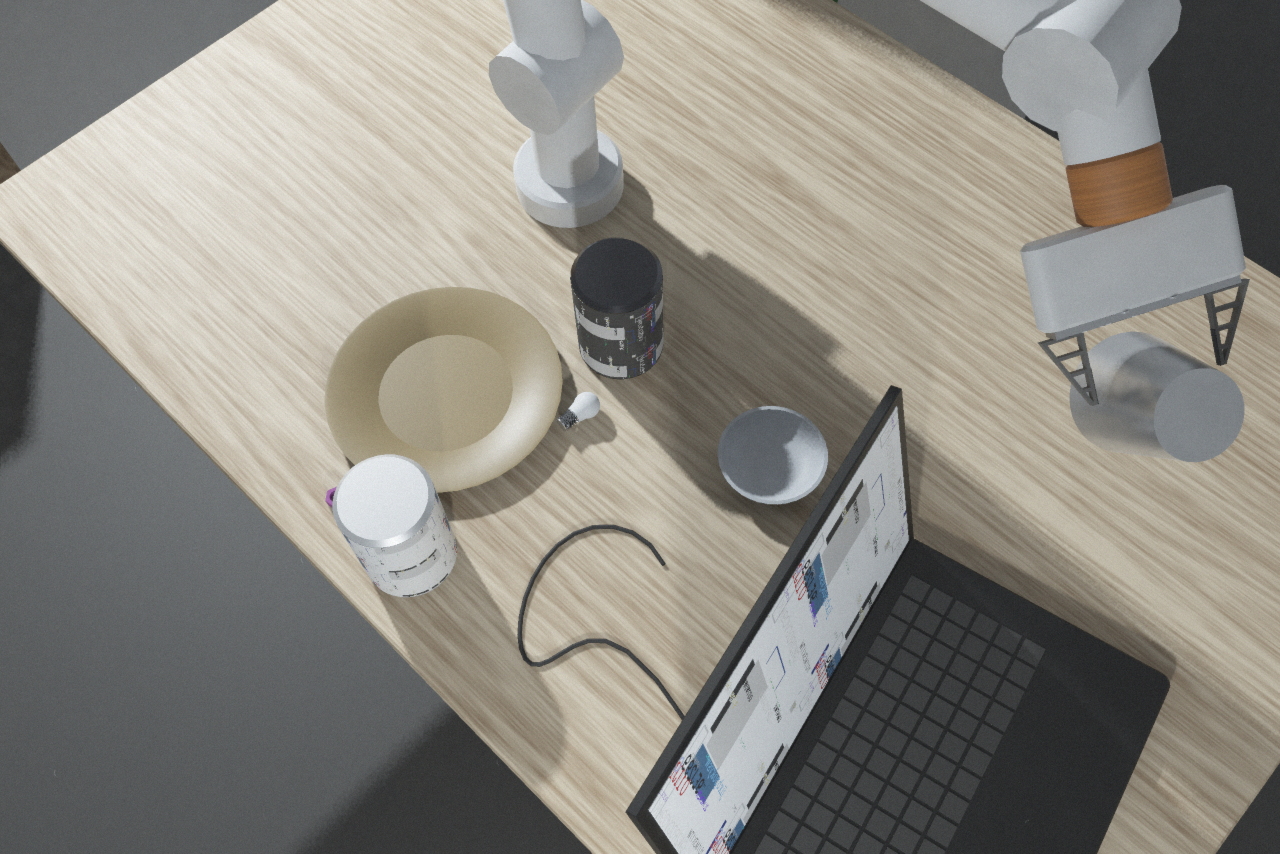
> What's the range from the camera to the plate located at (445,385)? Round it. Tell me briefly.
Roughly 102 centimeters from the viewpoint.
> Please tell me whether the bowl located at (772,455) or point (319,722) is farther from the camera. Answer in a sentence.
Point (319,722), it's more distant.
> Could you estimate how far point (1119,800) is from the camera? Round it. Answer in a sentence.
It's about 84 centimeters away.
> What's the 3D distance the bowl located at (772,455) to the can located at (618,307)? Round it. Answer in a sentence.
My estimate is 18 centimeters.
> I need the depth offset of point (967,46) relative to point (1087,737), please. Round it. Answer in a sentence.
My estimate is 85 centimeters.
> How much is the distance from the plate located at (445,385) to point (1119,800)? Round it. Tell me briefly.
Just about 62 centimeters.
